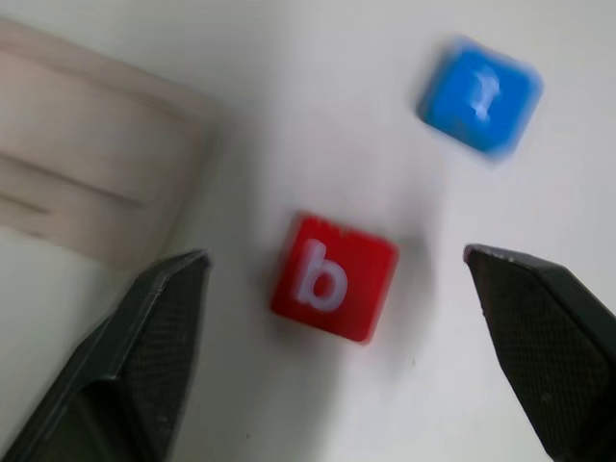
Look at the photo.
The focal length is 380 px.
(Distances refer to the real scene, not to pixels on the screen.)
How far are point (214, 184) and point (358, 300) from each other? 59 mm
I'm trying to tell which is farther from the camera, point (358, 300) or point (269, 52). Point (269, 52)
What's the as-the-crow-flies distance from point (269, 38) to point (372, 260)? 88 mm
depth from camera for point (269, 38) 138 mm
